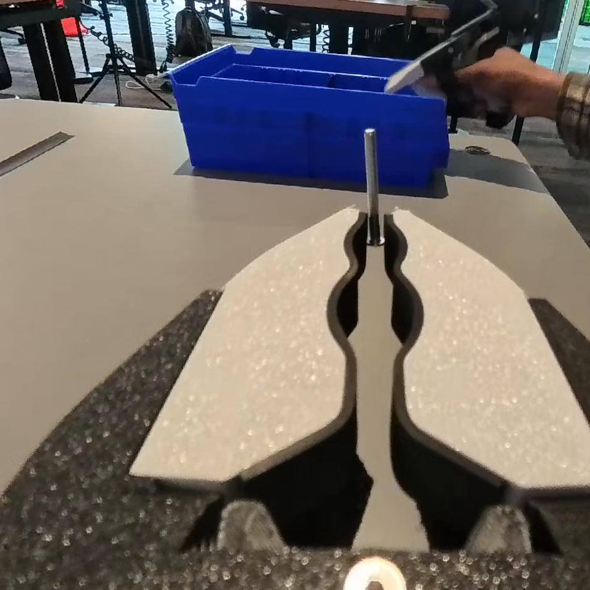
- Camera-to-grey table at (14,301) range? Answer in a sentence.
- I'd say 370 millimeters.
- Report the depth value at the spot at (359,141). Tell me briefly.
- About 504 millimeters from the camera.
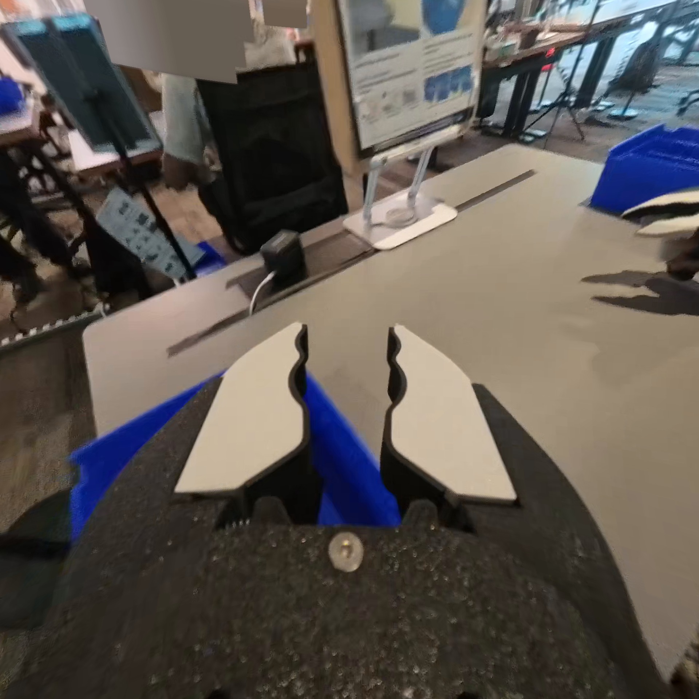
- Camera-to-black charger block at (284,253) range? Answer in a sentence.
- I'd say 535 millimeters.
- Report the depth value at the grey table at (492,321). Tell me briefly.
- About 453 millimeters from the camera.
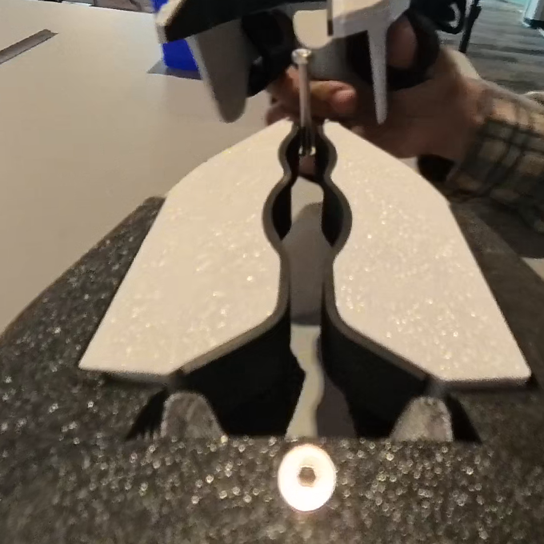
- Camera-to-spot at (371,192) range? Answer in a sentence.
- I'd say 95 millimeters.
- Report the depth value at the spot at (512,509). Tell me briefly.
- About 53 millimeters from the camera.
